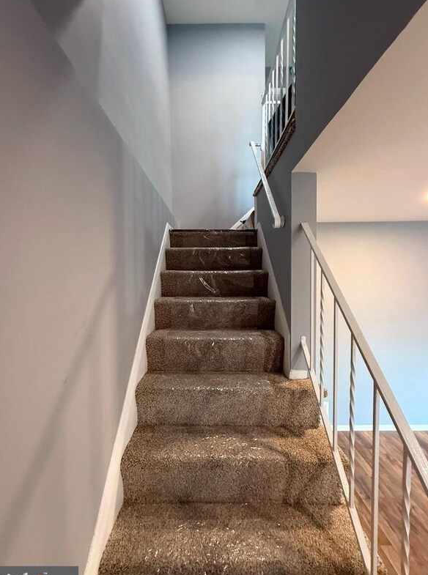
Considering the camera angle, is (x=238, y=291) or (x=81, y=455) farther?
(x=238, y=291)

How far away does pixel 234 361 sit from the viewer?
1.60 metres

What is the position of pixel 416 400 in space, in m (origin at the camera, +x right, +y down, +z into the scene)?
(1.97, 1.10, 2.97)

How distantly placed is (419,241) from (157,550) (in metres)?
3.14

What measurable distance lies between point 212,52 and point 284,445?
373 cm

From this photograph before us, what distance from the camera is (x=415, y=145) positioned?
3.79 feet

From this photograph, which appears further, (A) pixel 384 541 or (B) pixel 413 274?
(B) pixel 413 274

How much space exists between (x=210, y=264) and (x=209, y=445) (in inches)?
53.6

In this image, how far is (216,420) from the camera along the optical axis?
4.58ft

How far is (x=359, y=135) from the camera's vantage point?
1055mm

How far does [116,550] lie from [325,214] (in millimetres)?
2431

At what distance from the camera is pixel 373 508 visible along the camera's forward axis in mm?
934

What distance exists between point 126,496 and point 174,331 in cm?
81

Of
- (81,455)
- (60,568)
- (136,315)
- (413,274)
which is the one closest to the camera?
(60,568)

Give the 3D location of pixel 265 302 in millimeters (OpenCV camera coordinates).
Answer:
(309, 92, 1816)

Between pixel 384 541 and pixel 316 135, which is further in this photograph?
pixel 384 541

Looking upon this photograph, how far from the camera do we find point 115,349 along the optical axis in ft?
3.86

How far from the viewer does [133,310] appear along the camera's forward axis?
4.70ft

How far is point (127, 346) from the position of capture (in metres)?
1.33

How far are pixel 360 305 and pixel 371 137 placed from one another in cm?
218

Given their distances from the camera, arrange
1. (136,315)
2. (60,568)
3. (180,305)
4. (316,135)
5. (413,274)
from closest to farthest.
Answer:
(60,568) < (316,135) < (136,315) < (180,305) < (413,274)

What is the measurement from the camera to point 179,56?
3174 millimetres

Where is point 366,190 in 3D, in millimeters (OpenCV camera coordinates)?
(910, -580, 1810)
